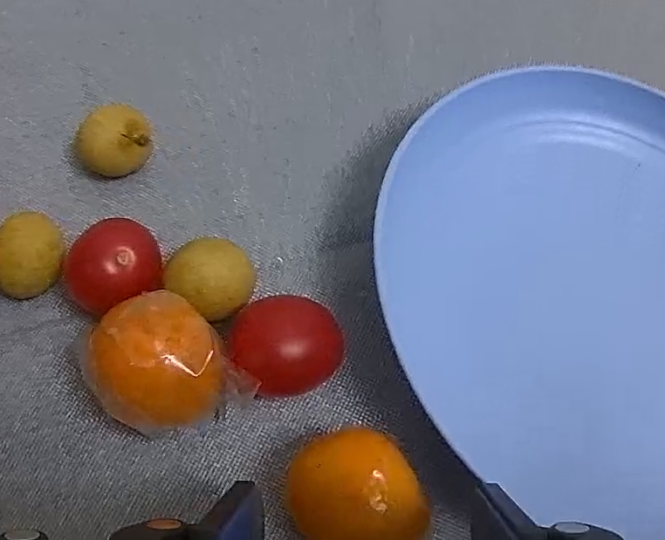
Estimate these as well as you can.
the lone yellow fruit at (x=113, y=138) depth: 21.4cm
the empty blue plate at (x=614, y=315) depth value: 22.2cm
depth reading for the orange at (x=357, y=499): 15.6cm
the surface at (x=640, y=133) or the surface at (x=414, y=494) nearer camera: the surface at (x=414, y=494)
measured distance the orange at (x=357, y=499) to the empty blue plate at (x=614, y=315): 12.5cm
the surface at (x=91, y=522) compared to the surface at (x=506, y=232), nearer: the surface at (x=91, y=522)
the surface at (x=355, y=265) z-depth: 22.3cm
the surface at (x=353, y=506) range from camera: 15.5cm
